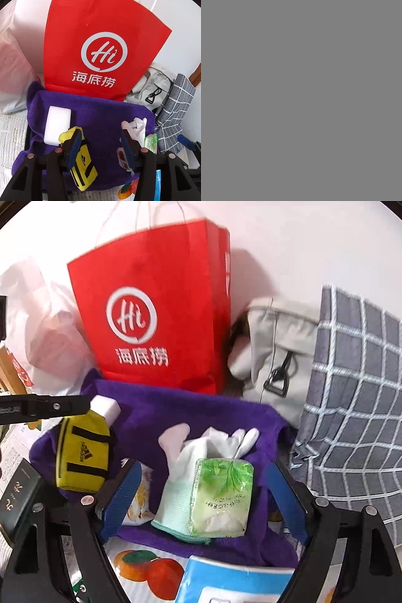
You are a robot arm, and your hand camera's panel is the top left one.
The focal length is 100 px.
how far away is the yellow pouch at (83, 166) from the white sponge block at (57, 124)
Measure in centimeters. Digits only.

9.2

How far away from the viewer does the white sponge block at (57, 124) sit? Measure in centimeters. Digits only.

17.2

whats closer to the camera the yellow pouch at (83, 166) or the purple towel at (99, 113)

yellow pouch

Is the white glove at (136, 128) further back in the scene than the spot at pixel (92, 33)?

yes

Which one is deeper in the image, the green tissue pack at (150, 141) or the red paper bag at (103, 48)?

green tissue pack

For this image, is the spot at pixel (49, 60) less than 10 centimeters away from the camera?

no

